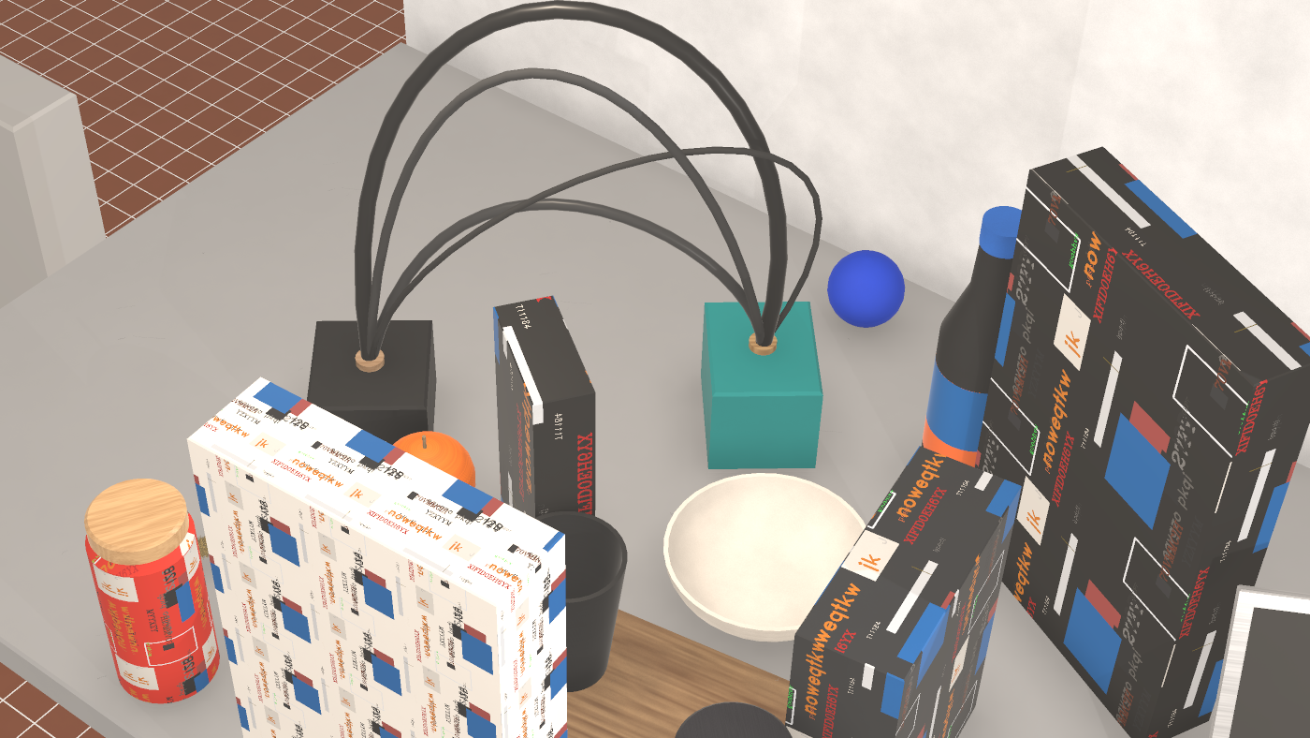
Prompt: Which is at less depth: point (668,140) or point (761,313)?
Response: point (668,140)

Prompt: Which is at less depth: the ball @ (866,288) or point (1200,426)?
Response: point (1200,426)

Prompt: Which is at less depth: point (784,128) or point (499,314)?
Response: point (499,314)

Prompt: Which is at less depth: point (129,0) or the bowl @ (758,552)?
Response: the bowl @ (758,552)

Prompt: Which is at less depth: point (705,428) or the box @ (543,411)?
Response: the box @ (543,411)

